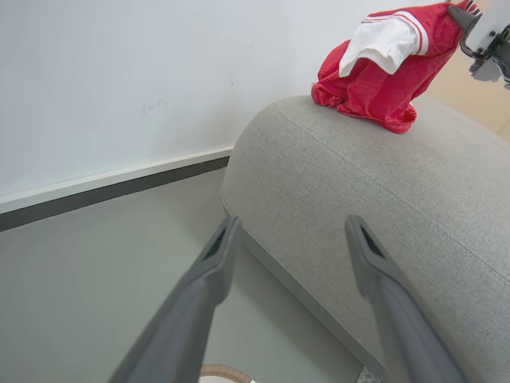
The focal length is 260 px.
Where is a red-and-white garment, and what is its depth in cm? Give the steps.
Location: (376, 80)
Opposite edges: (356, 30), (435, 76)
Span in the image = sqrt((435 - 356)^2 + (76 - 30)^2) = 91 px
Real span: about 13.8 cm
Depth = focal length * real span / span in the image = 260 * 13.8 / 91 = 39.4 cm
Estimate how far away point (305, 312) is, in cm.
53.8
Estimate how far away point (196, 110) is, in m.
0.60
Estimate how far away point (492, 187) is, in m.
0.40
